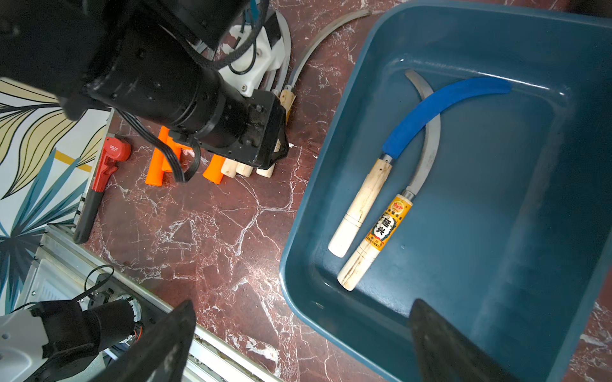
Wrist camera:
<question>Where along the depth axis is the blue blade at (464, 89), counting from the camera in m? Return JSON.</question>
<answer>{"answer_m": 0.264}</answer>
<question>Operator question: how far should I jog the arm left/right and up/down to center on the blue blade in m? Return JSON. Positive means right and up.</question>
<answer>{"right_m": 0.199, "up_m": 0.071}</answer>
